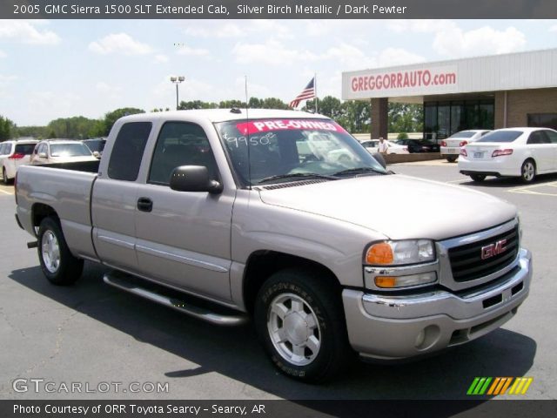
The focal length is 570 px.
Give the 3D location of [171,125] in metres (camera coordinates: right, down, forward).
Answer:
(-0.95, -0.74, 5.08)

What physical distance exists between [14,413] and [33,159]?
17576mm

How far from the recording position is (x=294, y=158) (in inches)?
185

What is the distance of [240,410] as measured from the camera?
366 centimetres

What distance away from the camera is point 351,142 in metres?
5.36

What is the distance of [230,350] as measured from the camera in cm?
464

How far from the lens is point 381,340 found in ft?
11.3

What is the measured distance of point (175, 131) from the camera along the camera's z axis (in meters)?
5.04

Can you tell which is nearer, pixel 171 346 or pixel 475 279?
pixel 475 279

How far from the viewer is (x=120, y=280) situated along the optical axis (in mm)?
5508

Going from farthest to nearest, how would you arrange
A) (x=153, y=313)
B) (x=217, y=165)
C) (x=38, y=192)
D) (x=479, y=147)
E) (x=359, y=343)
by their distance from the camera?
(x=479, y=147), (x=38, y=192), (x=153, y=313), (x=217, y=165), (x=359, y=343)

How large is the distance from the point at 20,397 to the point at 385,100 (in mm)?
33997

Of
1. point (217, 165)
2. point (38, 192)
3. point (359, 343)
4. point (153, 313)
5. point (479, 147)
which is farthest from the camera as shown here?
point (479, 147)

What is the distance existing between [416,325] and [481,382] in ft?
3.03

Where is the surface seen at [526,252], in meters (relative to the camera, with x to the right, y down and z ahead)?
(1.95, 0.34, 4.45)

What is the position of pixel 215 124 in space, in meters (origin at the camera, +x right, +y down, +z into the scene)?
(-0.52, -0.69, 4.66)

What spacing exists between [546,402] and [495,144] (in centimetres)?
1302

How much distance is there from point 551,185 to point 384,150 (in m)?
14.2

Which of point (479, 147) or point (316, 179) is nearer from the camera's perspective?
point (316, 179)

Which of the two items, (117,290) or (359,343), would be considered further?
(117,290)

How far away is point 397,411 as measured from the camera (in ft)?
11.8

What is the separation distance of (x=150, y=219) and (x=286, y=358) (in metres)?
1.79

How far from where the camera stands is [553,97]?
2906 centimetres
